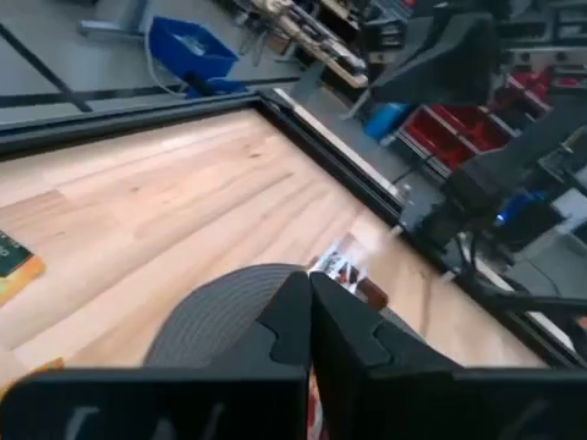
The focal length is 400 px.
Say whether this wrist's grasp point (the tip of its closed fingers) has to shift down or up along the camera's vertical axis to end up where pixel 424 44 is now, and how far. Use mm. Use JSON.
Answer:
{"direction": "up", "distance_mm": 140}

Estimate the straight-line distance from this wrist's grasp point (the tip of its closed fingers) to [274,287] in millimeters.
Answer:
267

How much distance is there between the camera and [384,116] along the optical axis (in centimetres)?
430.0

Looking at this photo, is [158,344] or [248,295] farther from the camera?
[248,295]

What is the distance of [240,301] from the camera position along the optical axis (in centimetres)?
33.4

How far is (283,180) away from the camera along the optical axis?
0.54m

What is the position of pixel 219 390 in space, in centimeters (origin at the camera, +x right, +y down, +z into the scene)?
(-0.6, 1.5, 3.4)

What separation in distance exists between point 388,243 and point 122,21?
2.68 m

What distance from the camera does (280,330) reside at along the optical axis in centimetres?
7.1

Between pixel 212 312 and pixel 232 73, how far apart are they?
3.09 meters

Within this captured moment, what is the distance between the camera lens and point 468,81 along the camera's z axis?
0.27m

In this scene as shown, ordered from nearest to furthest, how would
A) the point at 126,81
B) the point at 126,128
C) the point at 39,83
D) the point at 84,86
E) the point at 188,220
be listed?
the point at 188,220 < the point at 126,128 < the point at 39,83 < the point at 84,86 < the point at 126,81

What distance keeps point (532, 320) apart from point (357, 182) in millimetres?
371

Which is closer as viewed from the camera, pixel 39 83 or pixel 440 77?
pixel 440 77

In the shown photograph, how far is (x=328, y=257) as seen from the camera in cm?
30.6

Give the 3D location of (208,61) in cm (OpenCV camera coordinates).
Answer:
(-56.4, -104.5, 259.1)

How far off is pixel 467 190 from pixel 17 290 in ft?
1.84

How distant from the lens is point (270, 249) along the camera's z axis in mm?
414

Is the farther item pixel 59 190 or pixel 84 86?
pixel 84 86

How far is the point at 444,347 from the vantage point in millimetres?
485

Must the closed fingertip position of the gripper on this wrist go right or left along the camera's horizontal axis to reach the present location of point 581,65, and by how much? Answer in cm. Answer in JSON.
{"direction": "right", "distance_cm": 16.4}

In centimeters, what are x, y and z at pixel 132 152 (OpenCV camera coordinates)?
(-16.2, -6.8, 39.1)

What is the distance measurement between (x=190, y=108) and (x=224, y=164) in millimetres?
92

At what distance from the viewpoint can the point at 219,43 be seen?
2.97 meters

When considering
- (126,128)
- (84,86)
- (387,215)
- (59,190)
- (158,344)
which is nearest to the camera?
(158,344)

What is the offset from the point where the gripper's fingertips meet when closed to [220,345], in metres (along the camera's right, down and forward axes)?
(-0.059, 0.073, 0.180)

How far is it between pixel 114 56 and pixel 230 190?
2.31 m
